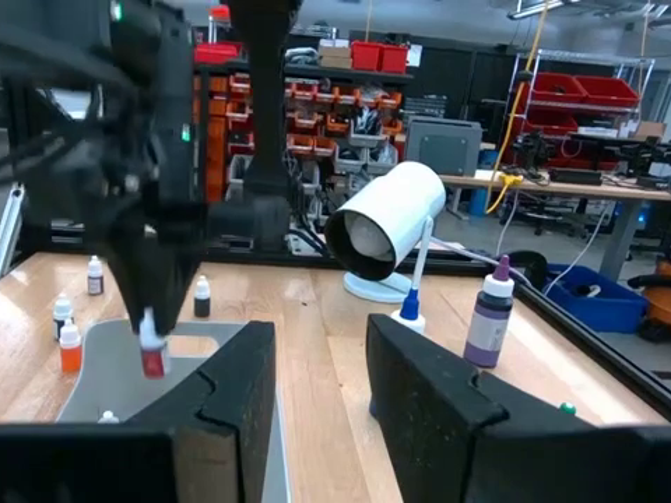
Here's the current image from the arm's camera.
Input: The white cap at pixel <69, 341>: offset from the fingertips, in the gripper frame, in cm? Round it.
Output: left: 19 centimetres; down: 15 centimetres; forward: 24 centimetres
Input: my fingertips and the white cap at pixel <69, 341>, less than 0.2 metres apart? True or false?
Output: false
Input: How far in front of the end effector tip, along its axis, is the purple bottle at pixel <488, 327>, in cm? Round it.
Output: 29 centimetres
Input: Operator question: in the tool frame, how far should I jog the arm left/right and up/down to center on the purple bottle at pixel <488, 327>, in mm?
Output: right: 193 millimetres; down: 166 millimetres
